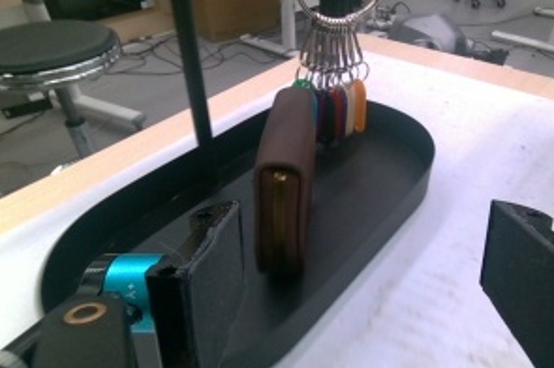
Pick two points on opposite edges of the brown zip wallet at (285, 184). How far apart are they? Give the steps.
Actual size ≈ 11.6 cm
Edges: (285, 89), (285, 273)
Size in the image = 273 - 89 = 184 px
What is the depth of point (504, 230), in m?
0.100
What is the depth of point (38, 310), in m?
0.234
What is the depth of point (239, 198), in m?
0.308
